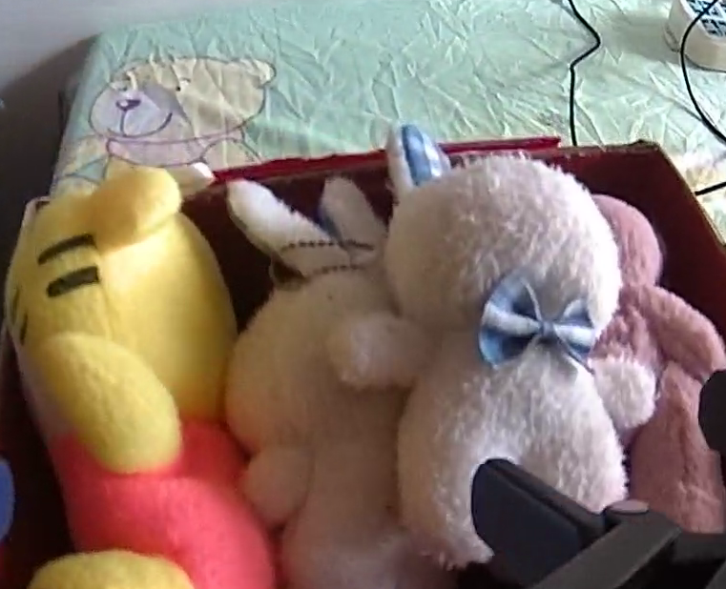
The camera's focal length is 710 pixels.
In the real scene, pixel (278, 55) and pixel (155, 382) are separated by 45.3 cm, point to point.
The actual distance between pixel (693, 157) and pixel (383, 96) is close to 25.1 cm.
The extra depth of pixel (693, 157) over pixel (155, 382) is 31.4 cm.
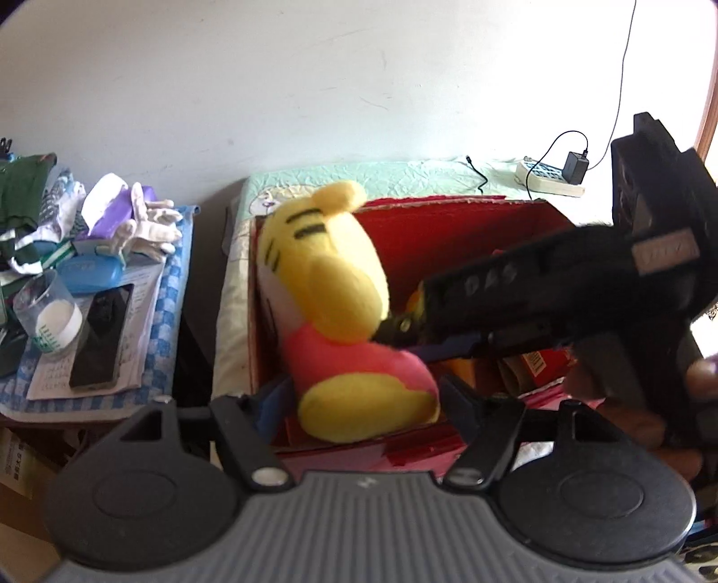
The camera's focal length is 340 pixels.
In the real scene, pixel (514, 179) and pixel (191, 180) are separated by 67.1 cm, point to point.
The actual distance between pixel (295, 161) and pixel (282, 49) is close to 23.2 cm.
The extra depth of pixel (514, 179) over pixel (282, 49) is 19.5 cm.
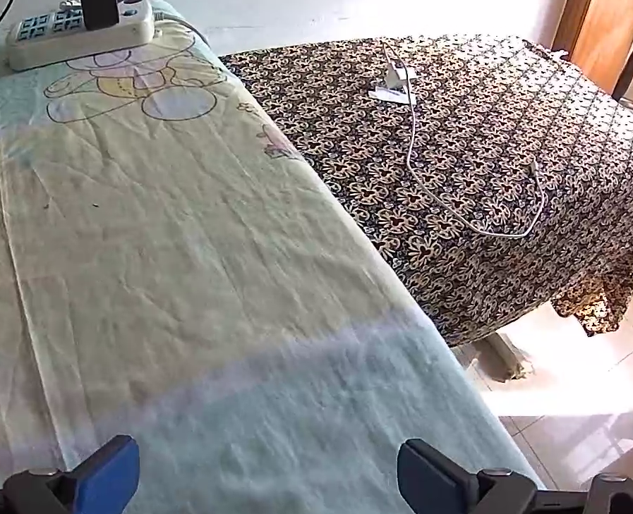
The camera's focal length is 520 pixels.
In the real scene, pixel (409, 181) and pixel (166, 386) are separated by 42.0 cm, point to point.
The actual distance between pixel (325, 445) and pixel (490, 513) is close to 17.4 cm.
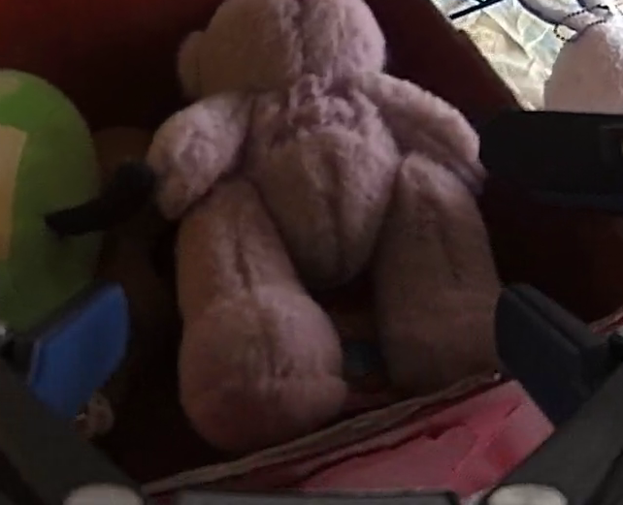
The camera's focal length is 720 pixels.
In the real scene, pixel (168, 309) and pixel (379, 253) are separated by 6.6 cm, point to point.
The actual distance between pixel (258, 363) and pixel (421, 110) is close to 9.2 cm.
